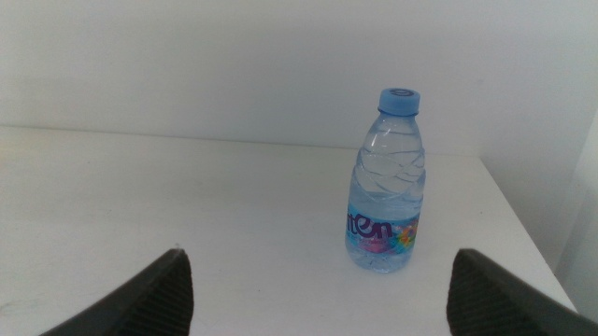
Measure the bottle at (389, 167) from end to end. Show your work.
Actual span ≈ 16.4 cm
Edge pixels: (375, 271), (401, 89)
Span in the image = √((401 − 375)² + (271 − 89)²) = 184 px
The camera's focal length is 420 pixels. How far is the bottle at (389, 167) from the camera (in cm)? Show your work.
Depth = focal length × actual span / span in the image = 420 × 16.4 / 184 = 37.4 cm
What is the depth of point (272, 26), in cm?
58.3
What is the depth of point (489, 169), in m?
0.647
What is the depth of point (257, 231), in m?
0.443
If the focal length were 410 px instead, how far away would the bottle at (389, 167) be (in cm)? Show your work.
Depth = focal length × actual span / span in the image = 410 × 16.4 / 184 = 36.5 cm
